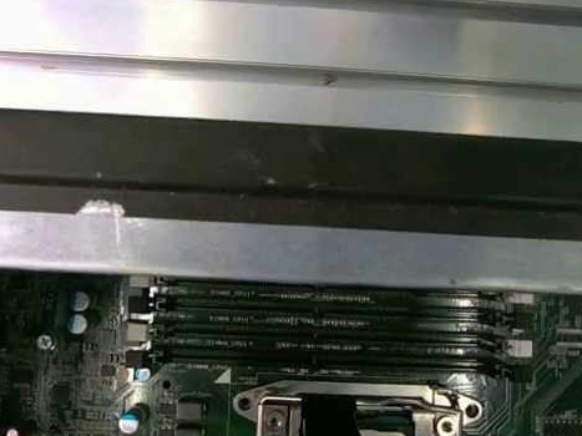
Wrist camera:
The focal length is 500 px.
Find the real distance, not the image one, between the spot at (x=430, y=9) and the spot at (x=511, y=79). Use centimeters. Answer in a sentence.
Measured point to point, the spot at (x=430, y=9) and the spot at (x=511, y=79) are 5.3 cm apart.
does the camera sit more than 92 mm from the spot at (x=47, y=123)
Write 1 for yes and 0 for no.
0
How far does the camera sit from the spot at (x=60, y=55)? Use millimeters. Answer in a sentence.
The distance between the lens and the spot at (x=60, y=55) is 239 mm.
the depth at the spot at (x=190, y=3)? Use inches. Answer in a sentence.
The z-distance from the camera to the spot at (x=190, y=3) is 9.6 in.
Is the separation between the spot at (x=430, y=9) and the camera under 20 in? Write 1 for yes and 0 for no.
1
